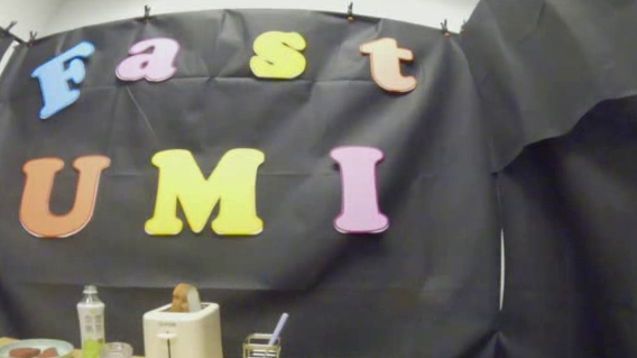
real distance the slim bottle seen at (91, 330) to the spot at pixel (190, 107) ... 32.5 inches
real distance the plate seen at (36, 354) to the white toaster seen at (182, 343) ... 16.5 inches
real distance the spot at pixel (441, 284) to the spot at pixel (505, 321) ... 9.9 inches
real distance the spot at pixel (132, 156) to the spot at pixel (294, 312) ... 28.9 inches
